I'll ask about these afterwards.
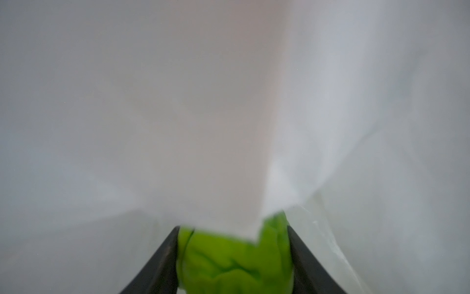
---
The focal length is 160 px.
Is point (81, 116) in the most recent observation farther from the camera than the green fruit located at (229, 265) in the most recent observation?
Yes
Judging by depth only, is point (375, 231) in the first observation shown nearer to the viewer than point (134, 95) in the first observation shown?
Yes
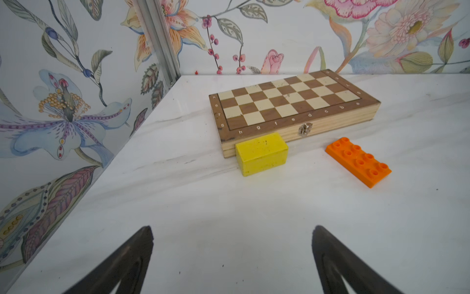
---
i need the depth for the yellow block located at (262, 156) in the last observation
195 mm
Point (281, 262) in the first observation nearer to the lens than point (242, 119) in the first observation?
Yes
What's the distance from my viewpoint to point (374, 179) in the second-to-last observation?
164 mm
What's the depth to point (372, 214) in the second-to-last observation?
151 mm
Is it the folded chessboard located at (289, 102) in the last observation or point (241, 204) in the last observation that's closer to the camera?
Point (241, 204) in the last observation
